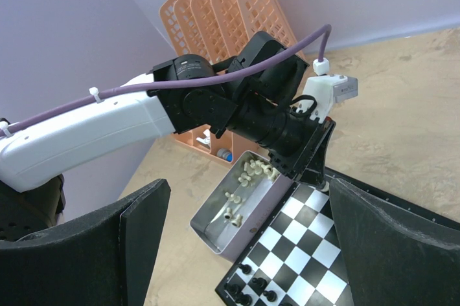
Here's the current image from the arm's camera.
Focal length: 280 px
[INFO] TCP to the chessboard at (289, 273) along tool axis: 4.2 cm
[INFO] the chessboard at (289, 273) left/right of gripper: Right
